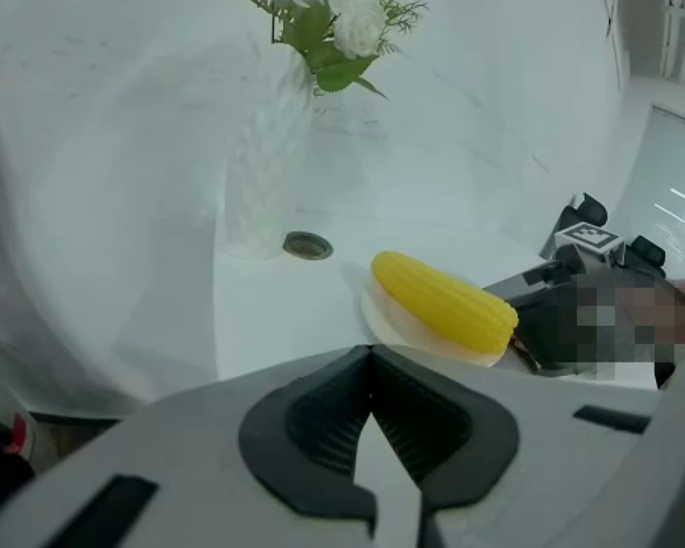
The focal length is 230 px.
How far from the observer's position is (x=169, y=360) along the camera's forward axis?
46.4 centimetres

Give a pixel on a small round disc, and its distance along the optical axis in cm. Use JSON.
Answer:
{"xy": [308, 247], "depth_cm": 29.6}

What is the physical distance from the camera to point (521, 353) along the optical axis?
21.4 cm

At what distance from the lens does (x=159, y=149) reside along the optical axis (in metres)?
0.239

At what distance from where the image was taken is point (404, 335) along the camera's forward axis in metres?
0.208

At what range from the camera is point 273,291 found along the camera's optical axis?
0.217m

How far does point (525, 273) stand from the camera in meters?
0.209

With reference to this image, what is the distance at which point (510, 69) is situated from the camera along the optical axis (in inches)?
13.38

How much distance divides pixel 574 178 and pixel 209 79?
1749 mm

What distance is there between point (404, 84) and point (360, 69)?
0.809 ft

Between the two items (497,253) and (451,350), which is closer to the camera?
(451,350)

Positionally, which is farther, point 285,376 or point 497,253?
point 497,253

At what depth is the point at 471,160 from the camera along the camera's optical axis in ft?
1.540

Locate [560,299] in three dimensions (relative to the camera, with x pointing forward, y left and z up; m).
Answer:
(0.176, -0.217, -0.034)

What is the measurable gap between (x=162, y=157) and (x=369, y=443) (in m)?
0.384

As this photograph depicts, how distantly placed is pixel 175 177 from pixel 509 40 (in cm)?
75.1

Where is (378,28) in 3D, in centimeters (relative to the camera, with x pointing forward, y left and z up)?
(10.5, -2.1, 17.1)

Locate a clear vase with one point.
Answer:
[262,166]
